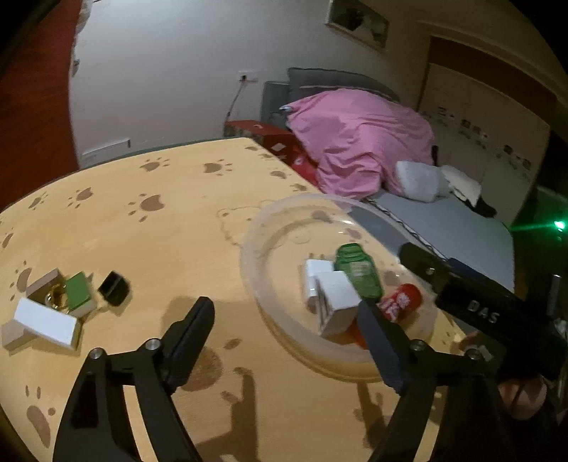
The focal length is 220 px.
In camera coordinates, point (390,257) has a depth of 282 millimeters.
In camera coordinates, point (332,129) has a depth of 1175 millimeters.
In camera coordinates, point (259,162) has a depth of 428 millimeters.
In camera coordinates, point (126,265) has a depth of 196 millimeters.
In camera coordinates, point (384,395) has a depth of 145 millimeters.
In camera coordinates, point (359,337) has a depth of 174 millimeters.
